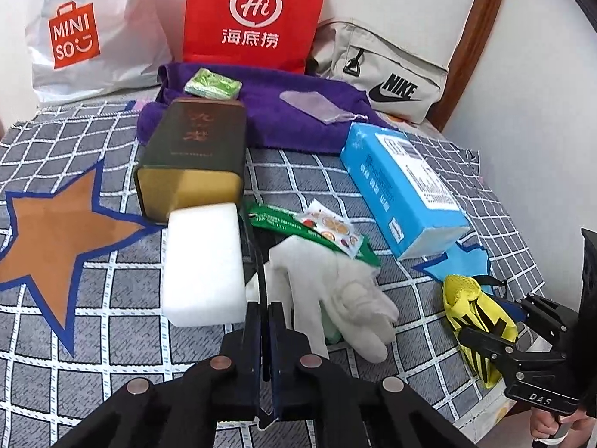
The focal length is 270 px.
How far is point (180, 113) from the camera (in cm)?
21.0
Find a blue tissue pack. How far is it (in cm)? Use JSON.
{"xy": [416, 210], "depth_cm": 20.4}
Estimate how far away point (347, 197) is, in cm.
27.8
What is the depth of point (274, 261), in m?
0.164
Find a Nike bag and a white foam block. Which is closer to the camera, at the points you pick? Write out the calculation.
Nike bag: at (401, 84), depth ≈ 42.3 cm
White foam block: at (202, 282), depth ≈ 15.3 cm
Depths: 15.3 < 42.3
Closer: white foam block
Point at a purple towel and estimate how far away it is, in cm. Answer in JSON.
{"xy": [277, 125], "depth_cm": 27.8}
